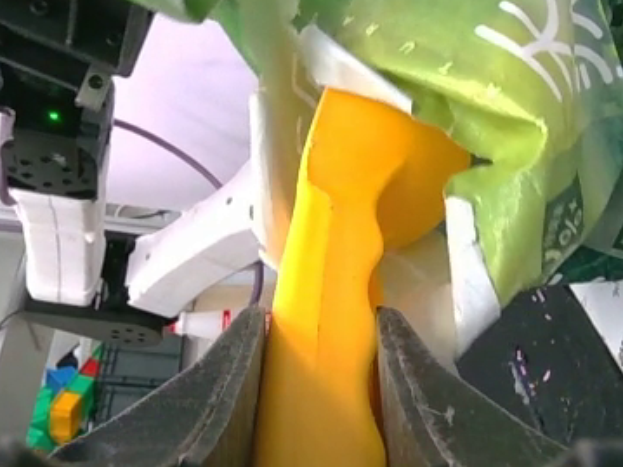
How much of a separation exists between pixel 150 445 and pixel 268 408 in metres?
0.040

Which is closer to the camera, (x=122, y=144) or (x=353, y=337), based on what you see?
(x=353, y=337)

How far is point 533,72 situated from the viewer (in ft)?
0.529

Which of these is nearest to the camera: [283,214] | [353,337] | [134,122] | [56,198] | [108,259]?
[353,337]

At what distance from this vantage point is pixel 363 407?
115 mm

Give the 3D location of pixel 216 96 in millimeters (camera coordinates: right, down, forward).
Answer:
(-109, -158, 788)

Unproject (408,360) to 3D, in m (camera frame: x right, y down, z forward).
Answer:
(0.016, 0.020, 0.110)

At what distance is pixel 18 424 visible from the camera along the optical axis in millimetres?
882

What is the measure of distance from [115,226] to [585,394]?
59.7cm

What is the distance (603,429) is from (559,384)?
1.66 inches

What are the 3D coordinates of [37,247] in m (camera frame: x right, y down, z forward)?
(-0.208, 0.011, 0.523)

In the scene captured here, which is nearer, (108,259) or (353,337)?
(353,337)

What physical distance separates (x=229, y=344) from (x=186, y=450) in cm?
4.5

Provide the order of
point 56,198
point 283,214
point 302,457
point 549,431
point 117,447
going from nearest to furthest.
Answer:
point 117,447 < point 302,457 < point 283,214 < point 549,431 < point 56,198

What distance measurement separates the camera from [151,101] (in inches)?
31.01

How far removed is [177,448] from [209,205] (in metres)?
0.465

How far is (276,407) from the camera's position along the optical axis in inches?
4.49

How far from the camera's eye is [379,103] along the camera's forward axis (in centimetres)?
19.0

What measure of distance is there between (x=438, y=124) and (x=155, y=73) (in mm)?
645

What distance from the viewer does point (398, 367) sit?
108 mm

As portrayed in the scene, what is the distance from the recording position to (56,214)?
0.474 meters

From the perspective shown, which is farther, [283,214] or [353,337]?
[283,214]

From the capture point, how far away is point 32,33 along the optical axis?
0.866 feet
